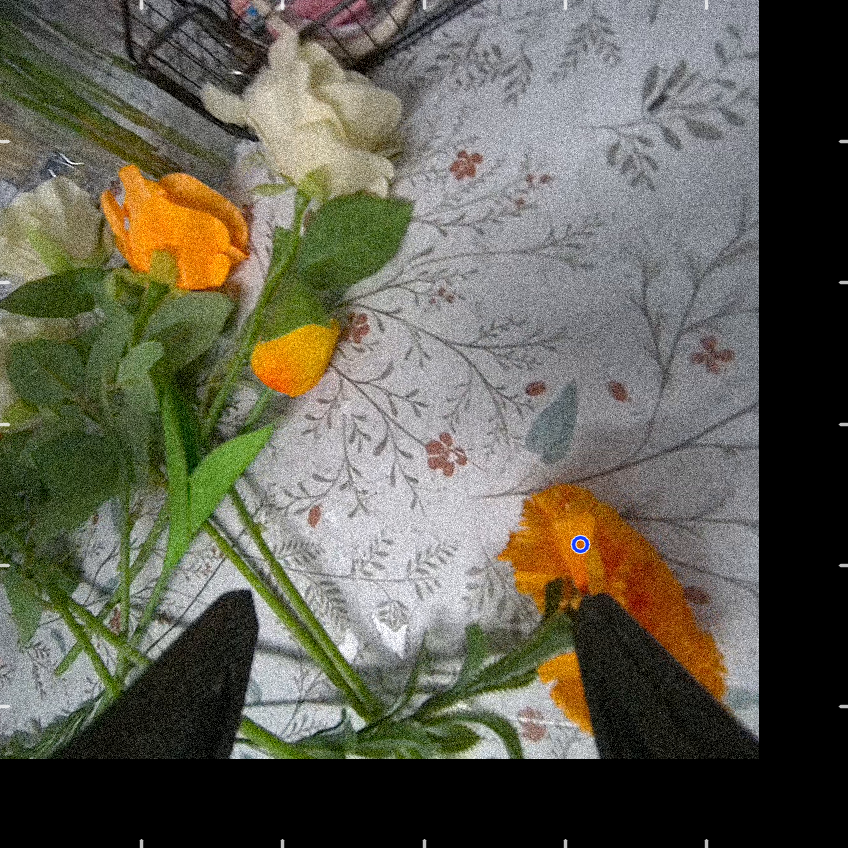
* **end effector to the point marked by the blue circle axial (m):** 0.033
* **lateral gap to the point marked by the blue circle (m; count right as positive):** 0.049
